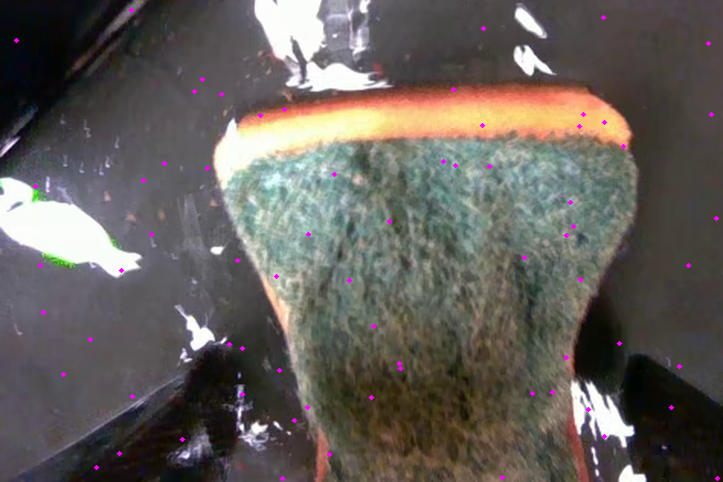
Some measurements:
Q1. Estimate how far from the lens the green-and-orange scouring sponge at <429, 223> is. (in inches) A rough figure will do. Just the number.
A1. 3

